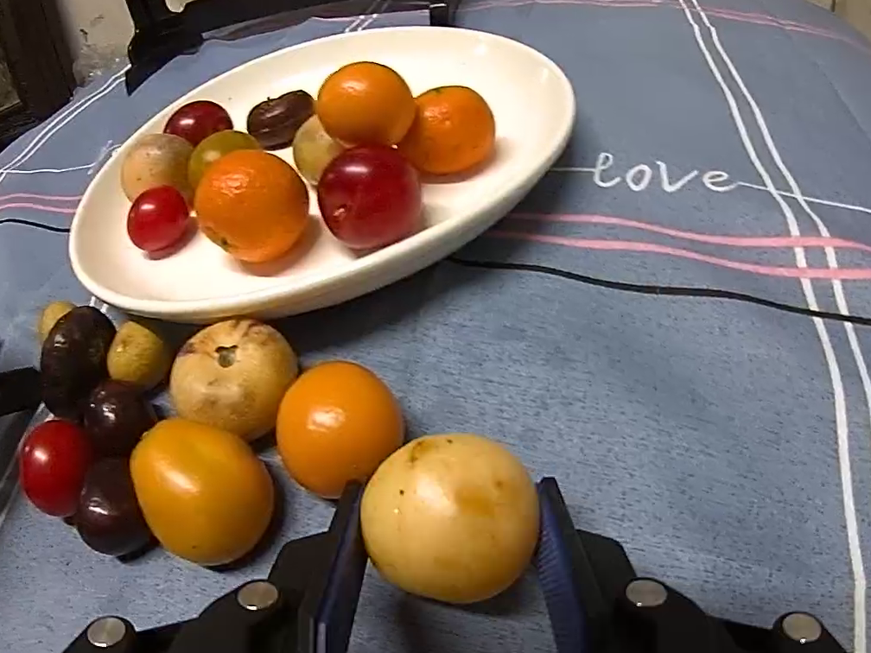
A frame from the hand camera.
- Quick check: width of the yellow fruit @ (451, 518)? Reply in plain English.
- Side to side, the width of the yellow fruit @ (451, 518) is about 4 centimeters.
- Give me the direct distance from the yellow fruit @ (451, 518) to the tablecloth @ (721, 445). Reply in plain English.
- Measured in 3D, the distance from the yellow fruit @ (451, 518) to the tablecloth @ (721, 445) is 9 centimeters.
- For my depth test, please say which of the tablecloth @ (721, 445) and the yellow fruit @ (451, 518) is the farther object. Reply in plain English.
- Of the tablecloth @ (721, 445) and the yellow fruit @ (451, 518), the camera is farther from the tablecloth.
